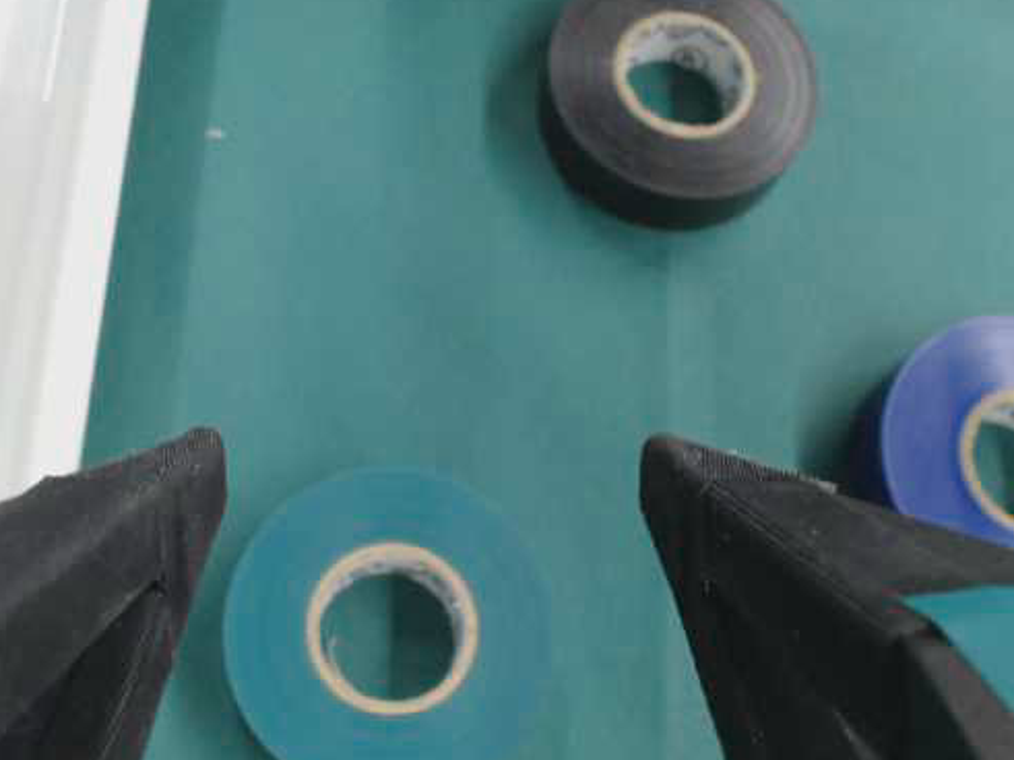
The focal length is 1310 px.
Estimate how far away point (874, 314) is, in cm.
34.0
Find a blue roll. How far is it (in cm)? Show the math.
Pixel: (366, 523)
Endpoints: (224, 636), (546, 636)
Apparent size = 546 - 224 = 322 px
Actual size ≈ 7.0 cm
Depth = focal length × actual size / apparent size = 1310 × 7.0 / 322 = 28.5 cm
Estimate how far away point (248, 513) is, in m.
0.304
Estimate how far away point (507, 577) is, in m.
0.293
